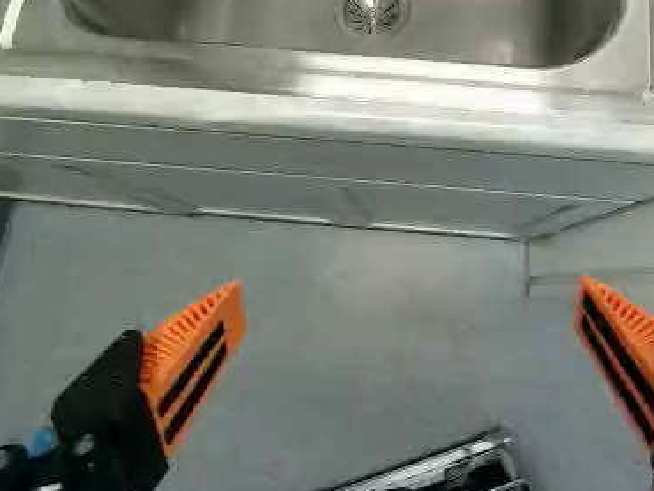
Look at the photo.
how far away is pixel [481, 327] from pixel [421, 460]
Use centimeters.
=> 34.9 cm.
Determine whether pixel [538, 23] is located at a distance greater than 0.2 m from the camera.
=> Yes.
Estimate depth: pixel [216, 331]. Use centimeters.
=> 17.5 cm.
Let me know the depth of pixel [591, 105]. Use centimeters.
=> 32.0 cm.
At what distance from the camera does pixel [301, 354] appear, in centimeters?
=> 112.3 cm.
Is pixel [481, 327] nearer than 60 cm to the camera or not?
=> No.
